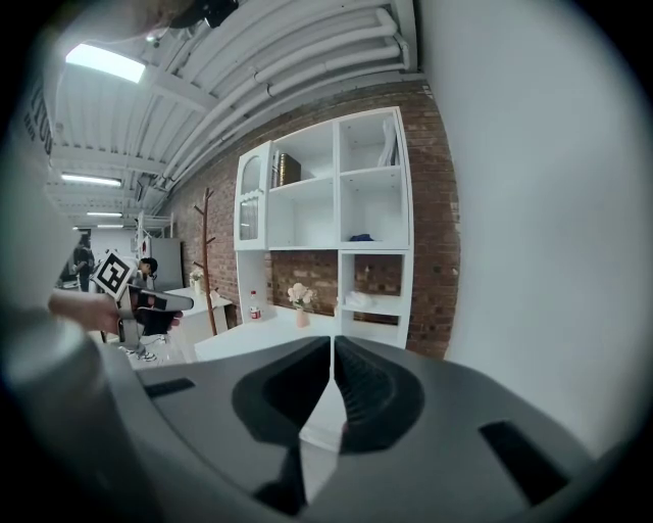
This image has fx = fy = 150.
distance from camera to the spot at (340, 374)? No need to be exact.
Roughly 0.09 m from the viewpoint.

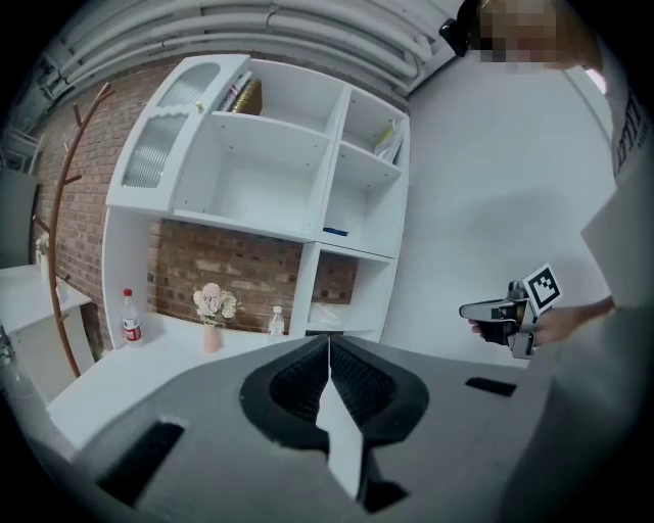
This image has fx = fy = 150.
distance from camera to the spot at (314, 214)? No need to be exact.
Roughly 0.44 m from the viewpoint.

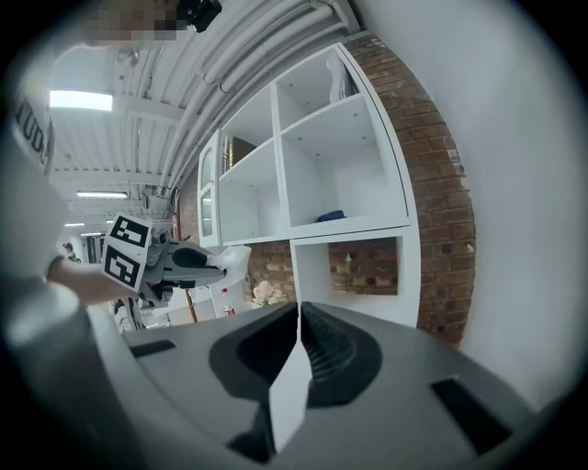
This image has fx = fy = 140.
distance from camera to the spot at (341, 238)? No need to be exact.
Roughly 0.30 m from the viewpoint.

